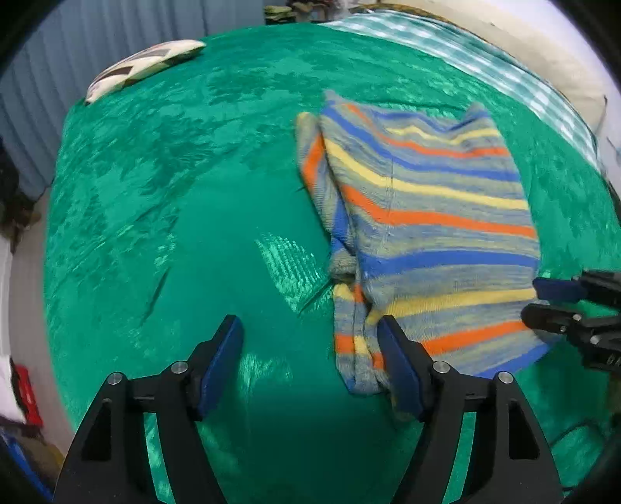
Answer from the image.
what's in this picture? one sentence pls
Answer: A striped cloth, partly folded, lies on a green fabric surface with black gripper fingers reaching in from the bottom and right edges.
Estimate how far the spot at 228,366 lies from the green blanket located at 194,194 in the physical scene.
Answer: 5.4 inches.
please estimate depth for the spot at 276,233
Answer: 6.0 inches.
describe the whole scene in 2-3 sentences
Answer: A green sheet covers most of the view, with a loosely folded cloth striped in blue, orange, yellow and grey lying on it. Black gripper fingers with blue pads come in from the bottom, and part of another gripper shows at the right edge. Behind are a patterned cushion-like item at upper left, a checkered cloth at upper right and a grey-blue curtain.
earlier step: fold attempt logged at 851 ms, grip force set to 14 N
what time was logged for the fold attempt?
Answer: 851 ms
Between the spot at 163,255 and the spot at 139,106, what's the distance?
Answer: 14.4 inches.
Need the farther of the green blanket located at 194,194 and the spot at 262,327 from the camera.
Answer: The green blanket located at 194,194.
